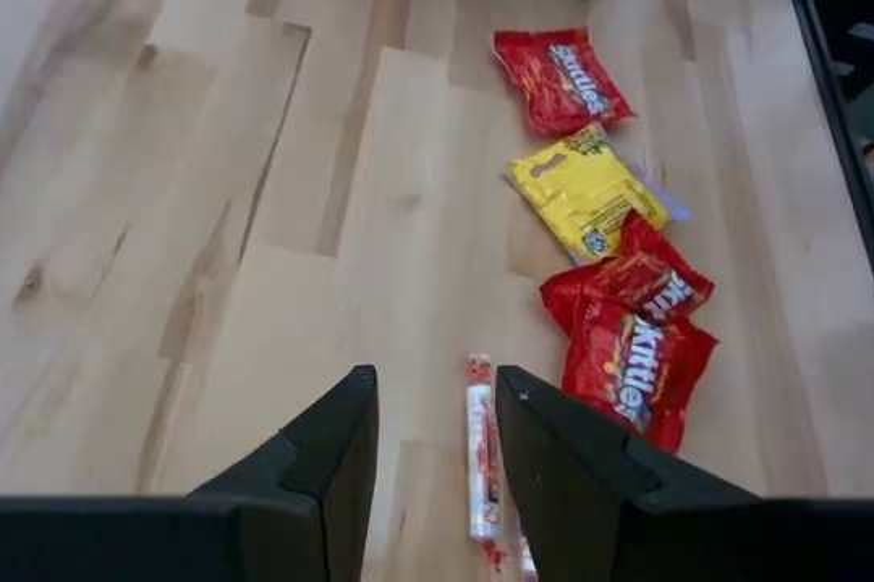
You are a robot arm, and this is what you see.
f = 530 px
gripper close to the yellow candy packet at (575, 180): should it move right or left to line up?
right
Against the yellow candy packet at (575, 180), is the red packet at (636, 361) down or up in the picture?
down
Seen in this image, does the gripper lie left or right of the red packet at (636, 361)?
left
